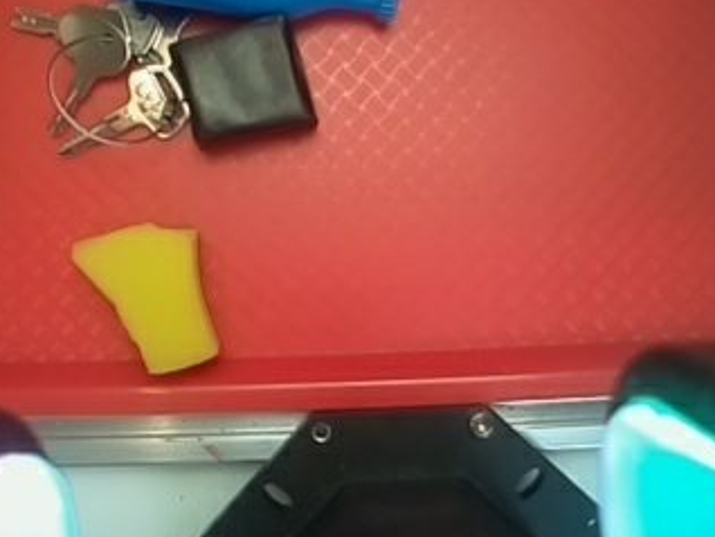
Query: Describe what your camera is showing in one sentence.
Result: A red tray with a textured surface holds a bunch of keys with a black fob, a yellow piece that looks like foam or sponge, and part of a blue object, with gripper parts at the bottom edge.
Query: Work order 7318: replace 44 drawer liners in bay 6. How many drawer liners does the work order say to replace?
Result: 44 drawer liners
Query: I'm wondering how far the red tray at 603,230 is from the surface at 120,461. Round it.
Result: Approx. 22 centimetres
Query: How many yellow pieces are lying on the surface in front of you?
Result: Just one
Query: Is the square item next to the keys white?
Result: No, the square item next to the keys is black.
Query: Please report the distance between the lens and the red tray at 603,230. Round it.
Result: Approx. 31 centimetres
